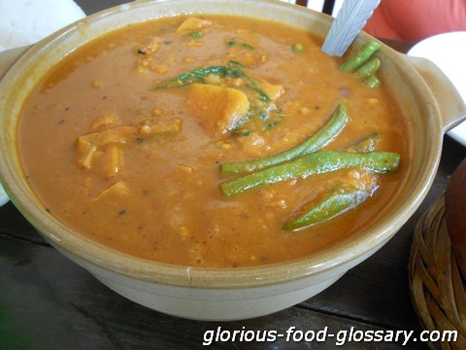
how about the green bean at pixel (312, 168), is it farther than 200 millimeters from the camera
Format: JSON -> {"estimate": true}
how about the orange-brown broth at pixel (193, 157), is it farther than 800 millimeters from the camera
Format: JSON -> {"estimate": false}
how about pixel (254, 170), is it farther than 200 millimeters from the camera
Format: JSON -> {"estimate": true}
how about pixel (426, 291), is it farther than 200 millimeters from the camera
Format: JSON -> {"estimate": true}
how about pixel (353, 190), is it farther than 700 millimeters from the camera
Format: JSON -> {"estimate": false}
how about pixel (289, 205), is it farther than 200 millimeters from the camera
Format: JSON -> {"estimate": true}
